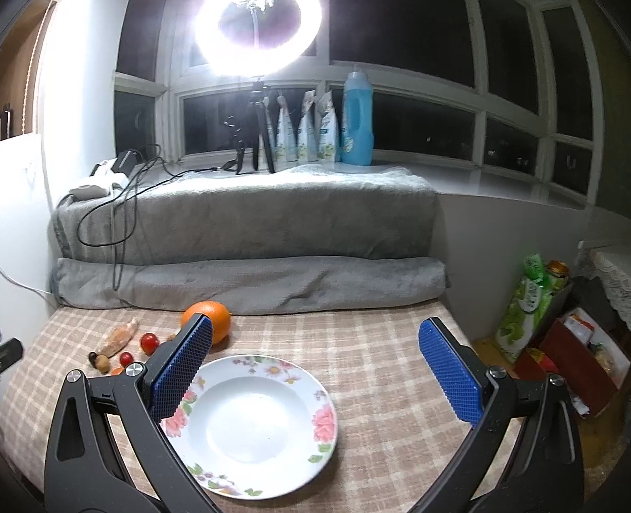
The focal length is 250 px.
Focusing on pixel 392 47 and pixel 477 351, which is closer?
pixel 477 351

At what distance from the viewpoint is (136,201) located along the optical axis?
13.65 inches

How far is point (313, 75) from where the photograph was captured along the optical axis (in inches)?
34.15

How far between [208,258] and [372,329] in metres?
0.296

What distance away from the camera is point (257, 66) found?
14.92 inches

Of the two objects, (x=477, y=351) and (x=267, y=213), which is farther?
(x=477, y=351)

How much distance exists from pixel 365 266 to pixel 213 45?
1.783 feet

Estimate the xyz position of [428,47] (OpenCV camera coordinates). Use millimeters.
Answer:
(577, -1045, 824)

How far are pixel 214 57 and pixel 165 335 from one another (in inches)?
21.06

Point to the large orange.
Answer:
[215, 320]

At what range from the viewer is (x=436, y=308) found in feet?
1.296

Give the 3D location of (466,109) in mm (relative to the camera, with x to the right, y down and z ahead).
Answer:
(811, -771, 973)

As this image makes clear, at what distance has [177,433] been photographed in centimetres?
17.6

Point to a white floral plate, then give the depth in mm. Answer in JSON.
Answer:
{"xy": [252, 426], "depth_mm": 216}

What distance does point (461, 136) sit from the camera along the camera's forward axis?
1.068m

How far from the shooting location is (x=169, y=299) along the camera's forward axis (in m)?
0.374

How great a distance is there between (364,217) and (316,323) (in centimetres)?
18.4

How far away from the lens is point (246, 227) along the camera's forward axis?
0.388 meters
